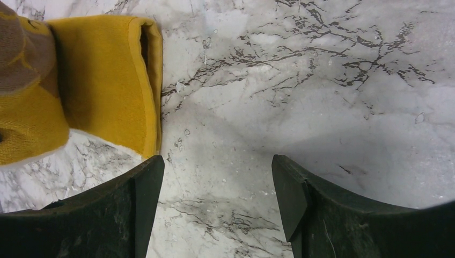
> Estimate how far the towel at column 104, row 48 sits to the left or right of the gripper tips.
left by 10.5 cm
> After a 7 cm push forward along its pointing axis, is the end effector still shy of the towel at column 104, row 48?
yes
